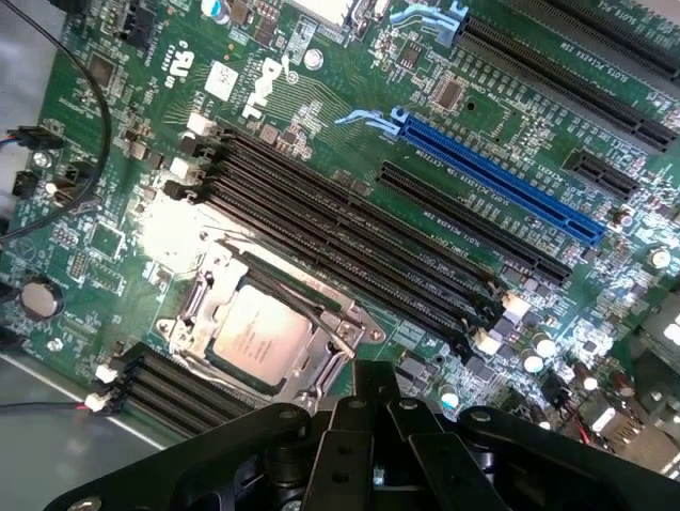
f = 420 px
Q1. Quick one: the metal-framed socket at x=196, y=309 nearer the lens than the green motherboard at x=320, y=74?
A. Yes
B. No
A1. B.

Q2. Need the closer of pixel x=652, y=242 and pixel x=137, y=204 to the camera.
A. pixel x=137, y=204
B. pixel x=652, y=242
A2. B.

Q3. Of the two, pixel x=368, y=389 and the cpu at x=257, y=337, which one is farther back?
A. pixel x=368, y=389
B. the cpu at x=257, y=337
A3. B.

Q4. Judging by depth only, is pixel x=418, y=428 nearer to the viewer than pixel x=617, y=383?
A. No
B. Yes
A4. B.

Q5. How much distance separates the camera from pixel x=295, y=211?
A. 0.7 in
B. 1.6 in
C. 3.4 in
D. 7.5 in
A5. D.

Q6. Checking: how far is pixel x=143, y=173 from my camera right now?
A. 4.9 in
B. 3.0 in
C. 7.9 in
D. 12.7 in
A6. C.

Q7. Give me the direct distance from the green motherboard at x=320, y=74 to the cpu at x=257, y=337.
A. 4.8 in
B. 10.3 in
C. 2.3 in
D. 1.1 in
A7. A.

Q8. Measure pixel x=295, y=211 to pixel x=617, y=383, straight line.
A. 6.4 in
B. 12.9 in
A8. A.

